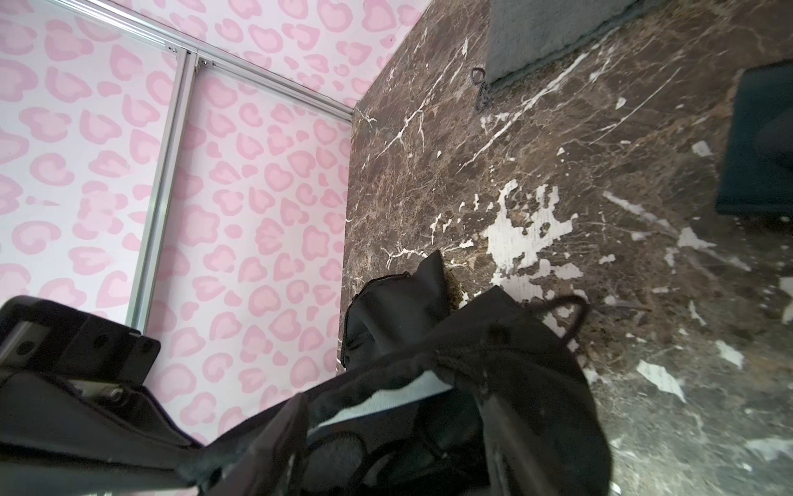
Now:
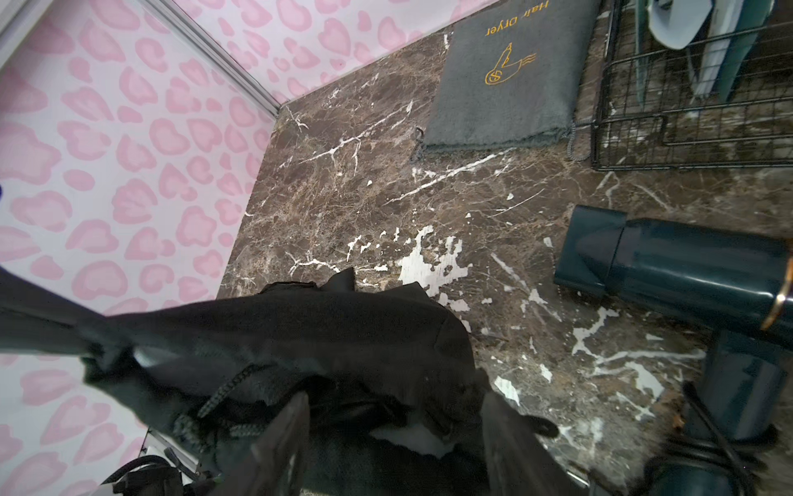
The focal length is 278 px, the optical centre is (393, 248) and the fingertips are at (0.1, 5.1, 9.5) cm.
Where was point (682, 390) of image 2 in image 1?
out of view
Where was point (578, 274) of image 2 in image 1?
[770, 189]
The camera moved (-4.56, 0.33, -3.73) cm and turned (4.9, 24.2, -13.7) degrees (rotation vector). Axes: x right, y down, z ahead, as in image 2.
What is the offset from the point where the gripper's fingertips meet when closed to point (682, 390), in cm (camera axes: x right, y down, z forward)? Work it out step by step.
In image 1: out of view, so can't triangulate
Depth ≈ 19.3 cm
Right of the camera ≈ 20.2 cm
Down from the camera ≈ 9.2 cm
From the fingertips = (right, down, depth) - fingertips = (20.2, 9.2, 19.3) - (0.1, 5.1, 9.5) = (20.1, 4.1, 9.8) cm
Between the fingers? no
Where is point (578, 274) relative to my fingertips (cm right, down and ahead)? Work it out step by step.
In image 1: (770, 189)
Lens distortion: small
Without the rotation = (770, 189) rotated by (-4.9, -24.2, 13.7) degrees = (549, 279)
Parallax in x = 549 - 578 = -29 px
Pixels from centre = 549 - 393 = 156 px
Depth = (focal length × move right - pixels from centre × move ahead) / parallax = (278 × (-4.56) - 156 × (-3.73)) / (-29) = (-1267.68 - (-581.88)) / (-29) = -685.8 / (-29) = 23.6 cm
Right of the camera ≈ 15.6 cm
Down from the camera ≈ 2.0 cm
From the fingertips = (right, down, depth) - fingertips = (15.6, 2.0, 23.6) - (0.1, 5.1, 9.5) = (15.5, -3.1, 14.1) cm
Between the fingers? no
